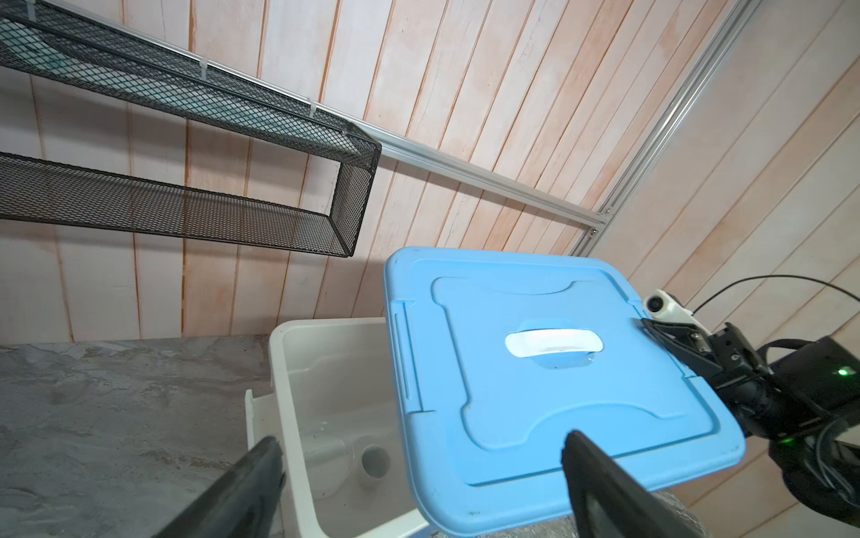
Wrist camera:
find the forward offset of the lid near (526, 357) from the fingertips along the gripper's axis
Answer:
0.158 meters
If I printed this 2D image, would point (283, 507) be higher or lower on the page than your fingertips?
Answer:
lower
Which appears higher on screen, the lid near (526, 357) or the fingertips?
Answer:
the lid near (526, 357)
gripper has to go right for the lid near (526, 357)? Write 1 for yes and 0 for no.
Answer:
1
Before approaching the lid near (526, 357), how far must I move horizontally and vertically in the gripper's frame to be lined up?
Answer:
right: 0.102 meters and down: 0.101 meters
